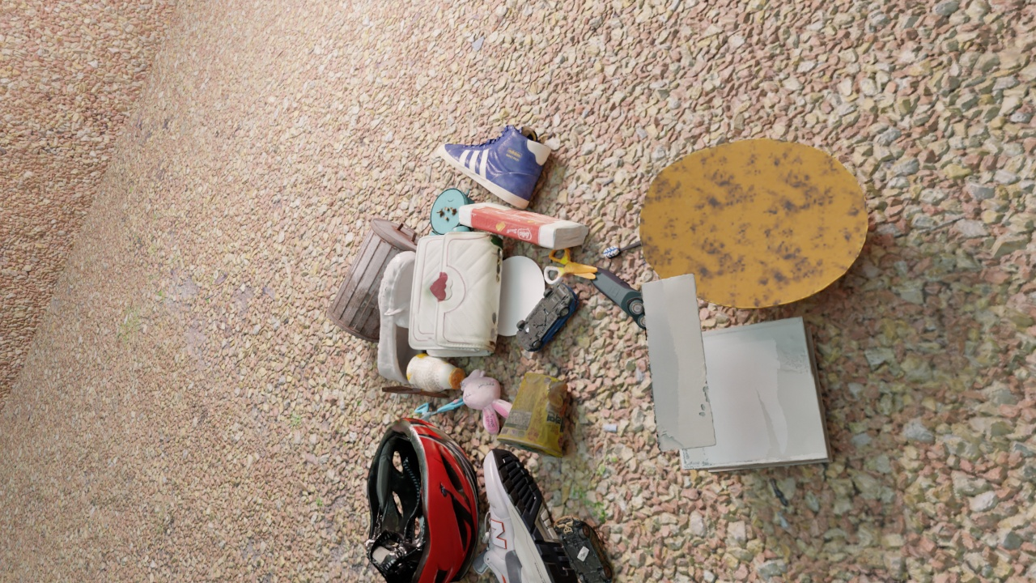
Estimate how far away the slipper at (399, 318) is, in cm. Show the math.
Opposite edges: (403, 251), (401, 384)
True span across the line of sight ≈ 23.1 cm
Apparent span = √((403 - 401)² + (384 - 251)²) = 133 px
Focal length ≈ 740 px
Distance = focal length · true span / apparent span = 740 · 23.1 / 133 = 128.5 cm
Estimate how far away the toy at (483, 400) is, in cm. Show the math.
Opposite edges: (461, 381), (499, 428)
True span across the line of sight ≈ 9.7 cm
Apparent span = √((499 - 461)² + (428 - 381)²) = 60 px
Distance = focal length · true span / apparent span = 740 · 9.7 / 60 = 119.6 cm
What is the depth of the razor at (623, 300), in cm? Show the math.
Opposite edges: (591, 280), (645, 328)
True span across the line of sight ≈ 10.4 cm
Apparent span = √((645 - 591)² + (328 - 280)²) = 72 px
Distance = focal length · true span / apparent span = 740 · 10.4 / 72 = 106.9 cm
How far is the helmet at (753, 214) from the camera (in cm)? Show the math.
Opposite edges: (638, 226), (868, 226)
True span across the line of sight ≈ 28.4 cm
Apparent span = 868 - 638 = 230 px
Distance = focal length · true span / apparent span = 740 · 28.4 / 230 = 91.4 cm
